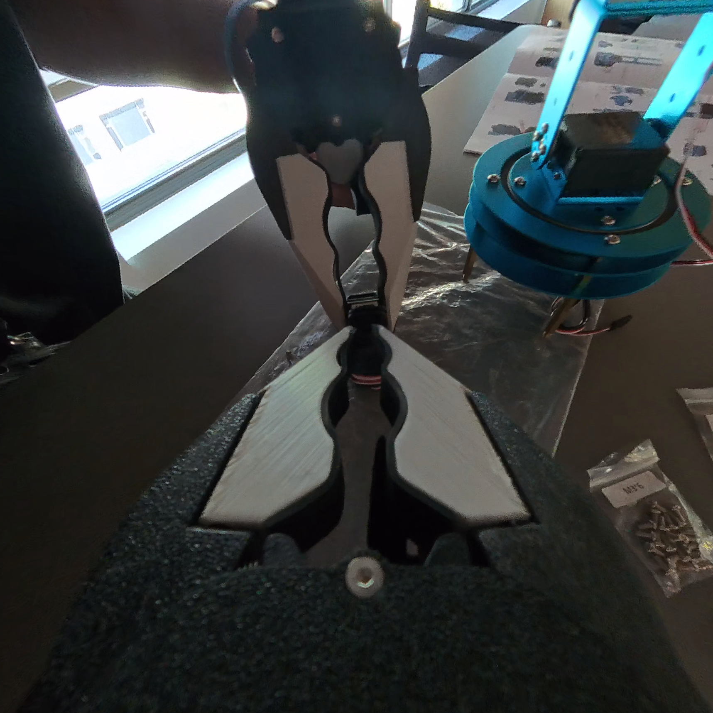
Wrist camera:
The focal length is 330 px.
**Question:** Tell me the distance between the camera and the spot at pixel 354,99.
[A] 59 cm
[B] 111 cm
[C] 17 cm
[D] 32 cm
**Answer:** C

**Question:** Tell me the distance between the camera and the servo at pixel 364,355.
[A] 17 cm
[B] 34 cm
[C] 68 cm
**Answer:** A

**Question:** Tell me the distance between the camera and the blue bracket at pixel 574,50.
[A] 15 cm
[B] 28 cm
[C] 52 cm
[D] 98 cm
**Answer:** A

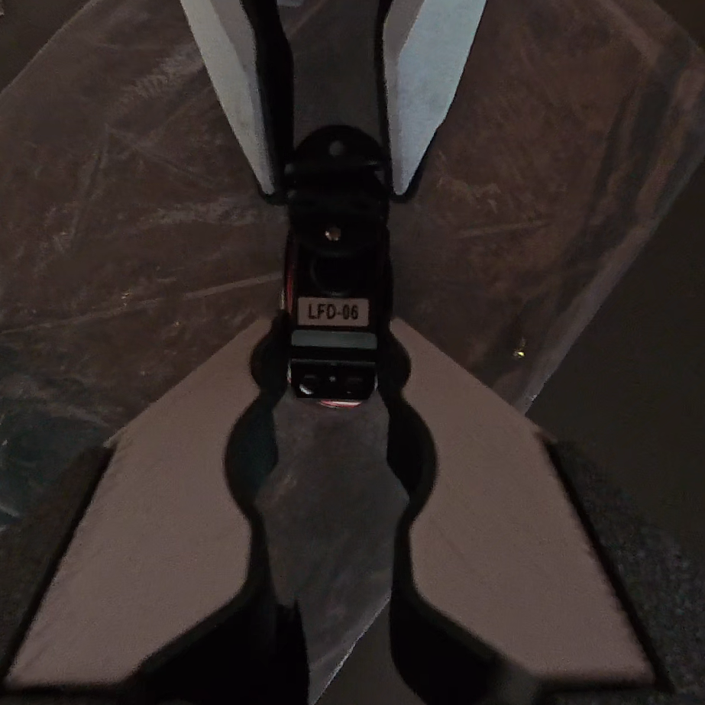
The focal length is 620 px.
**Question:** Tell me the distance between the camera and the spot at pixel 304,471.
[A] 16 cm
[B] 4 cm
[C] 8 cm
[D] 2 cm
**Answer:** A

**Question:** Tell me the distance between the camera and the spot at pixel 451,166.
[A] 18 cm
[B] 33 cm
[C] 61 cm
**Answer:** A

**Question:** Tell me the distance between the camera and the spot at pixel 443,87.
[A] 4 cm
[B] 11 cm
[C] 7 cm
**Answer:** B

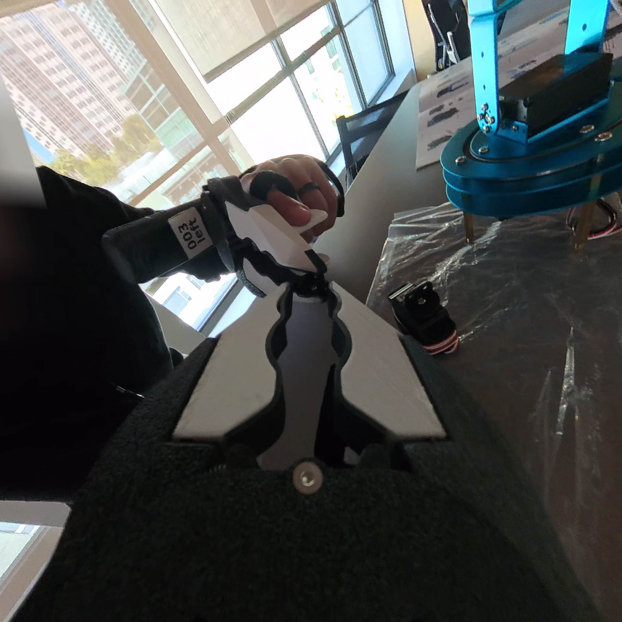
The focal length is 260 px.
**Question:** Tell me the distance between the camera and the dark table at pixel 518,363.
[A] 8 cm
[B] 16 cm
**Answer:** B

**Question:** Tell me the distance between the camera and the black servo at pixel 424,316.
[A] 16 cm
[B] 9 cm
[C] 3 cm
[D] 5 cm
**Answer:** A

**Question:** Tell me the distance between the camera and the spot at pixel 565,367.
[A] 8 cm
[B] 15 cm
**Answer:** B

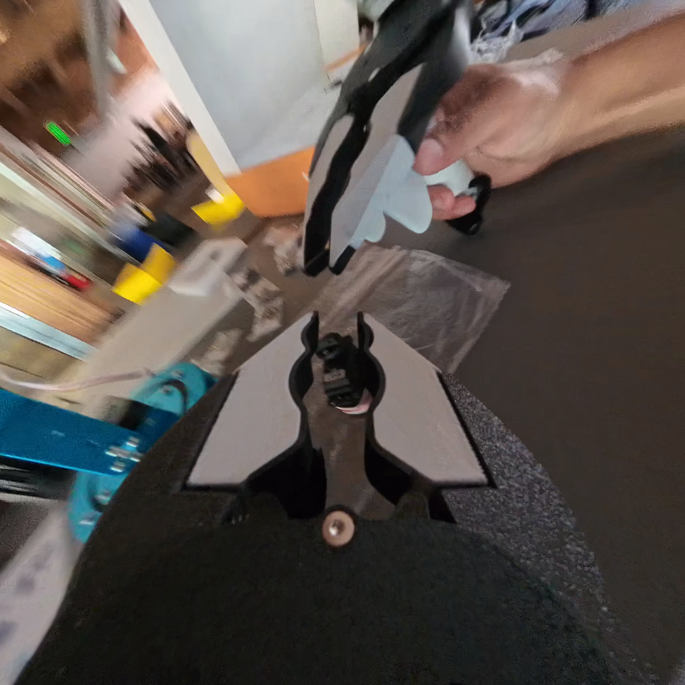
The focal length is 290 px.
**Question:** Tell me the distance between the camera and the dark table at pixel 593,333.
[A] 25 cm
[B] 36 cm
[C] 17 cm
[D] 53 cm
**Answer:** C

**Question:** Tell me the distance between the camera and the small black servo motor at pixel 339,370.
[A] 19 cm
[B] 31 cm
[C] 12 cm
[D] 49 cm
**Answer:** A

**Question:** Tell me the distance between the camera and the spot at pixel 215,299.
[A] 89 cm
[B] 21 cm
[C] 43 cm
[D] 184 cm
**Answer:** C

